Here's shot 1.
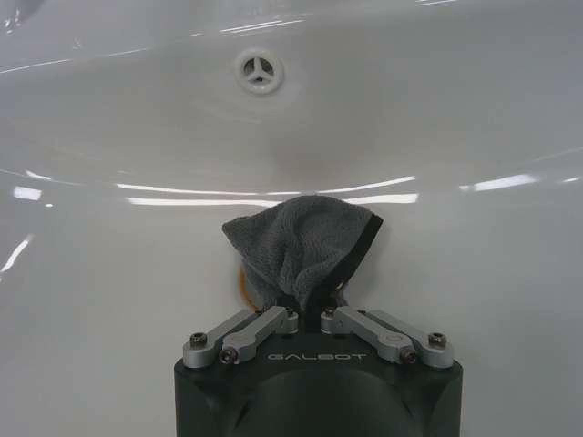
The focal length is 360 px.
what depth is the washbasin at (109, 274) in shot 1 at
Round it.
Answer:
0.26 metres
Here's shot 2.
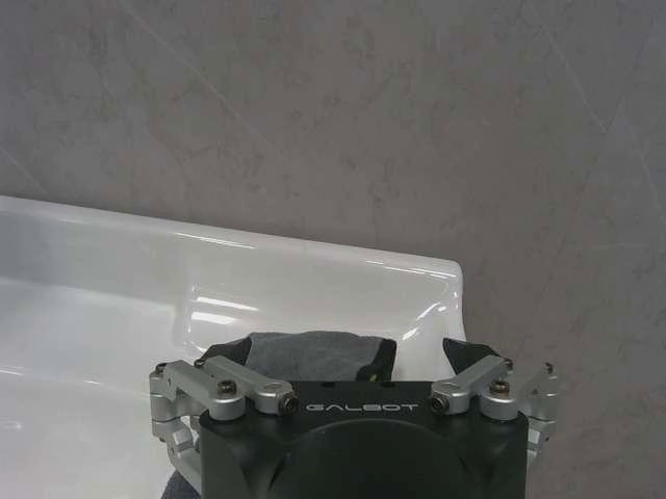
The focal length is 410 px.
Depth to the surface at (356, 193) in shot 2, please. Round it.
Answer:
0.32 metres
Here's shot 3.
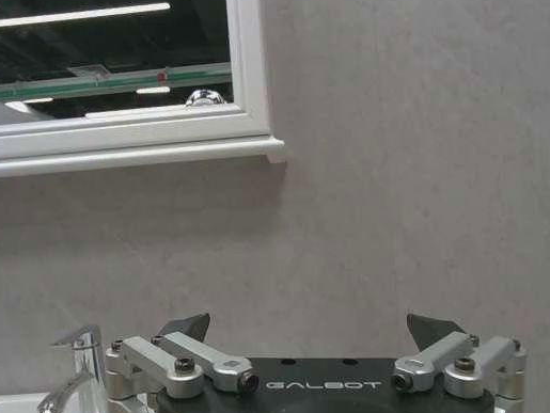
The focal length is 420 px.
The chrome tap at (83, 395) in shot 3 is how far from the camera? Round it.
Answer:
0.62 metres
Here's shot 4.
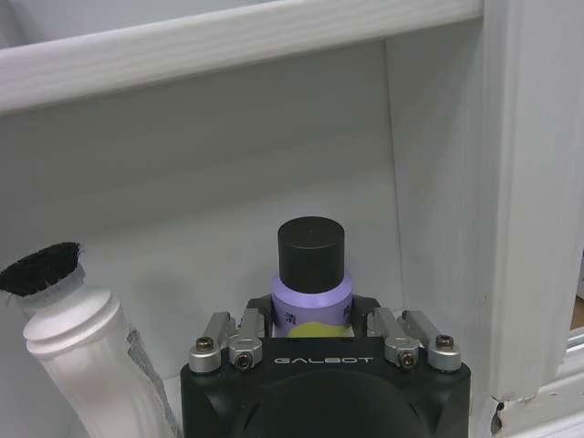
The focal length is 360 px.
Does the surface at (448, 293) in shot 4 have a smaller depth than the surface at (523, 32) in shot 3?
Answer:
yep
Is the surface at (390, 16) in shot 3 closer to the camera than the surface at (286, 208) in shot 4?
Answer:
nope
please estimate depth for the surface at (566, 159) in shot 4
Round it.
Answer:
0.15 metres
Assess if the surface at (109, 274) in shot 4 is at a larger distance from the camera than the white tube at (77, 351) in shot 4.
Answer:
yep
